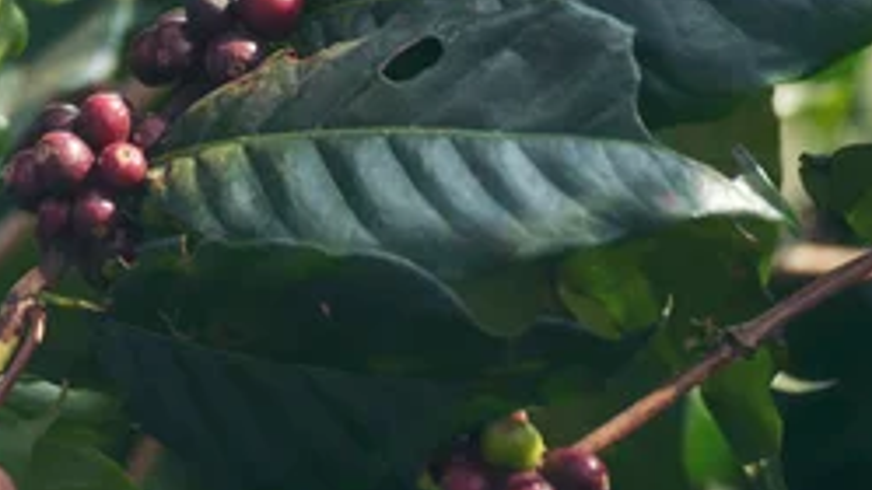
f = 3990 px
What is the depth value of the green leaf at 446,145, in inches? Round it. 36 inches
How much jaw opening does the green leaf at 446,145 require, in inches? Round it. 2 inches
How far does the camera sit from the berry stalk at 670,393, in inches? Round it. 37 inches
